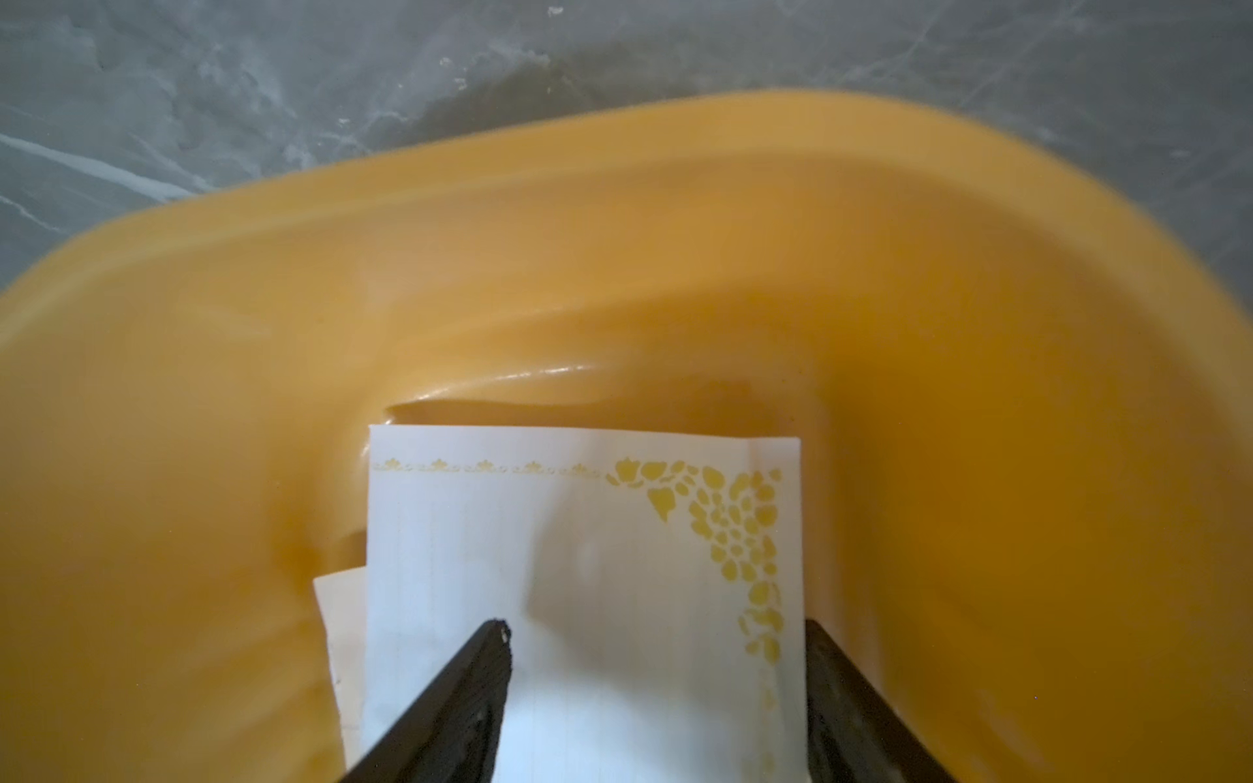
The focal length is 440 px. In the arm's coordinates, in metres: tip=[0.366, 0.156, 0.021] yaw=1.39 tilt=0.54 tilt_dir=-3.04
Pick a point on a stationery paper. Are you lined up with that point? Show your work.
Stationery paper: pixel (582, 575)
Going straight down, the gripper lands at: (643, 645)
Gap right in the image ≈ -0.014 m
Gap up in the image ≈ 0.014 m
Image right, in the arm's axes = (cos(yaw), sin(yaw)) = (cos(1.39), sin(1.39)) = (0.180, 0.984)
Image up, in the arm's axes = (-sin(yaw), cos(yaw)) = (-0.984, 0.180)
Move = gap right × image right + gap up × image up = -0.014 × (0.180, 0.984) + 0.014 × (-0.984, 0.180) = (-0.016, -0.011) m
Goal = tip + move = (0.366, 0.156) + (-0.016, -0.011) = (0.350, 0.145) m
Distance to move = √((-0.016)² + (-0.011)²) = 0.019 m
Lined up (within 0.02 m)? 0.019 < 0.02, so yes
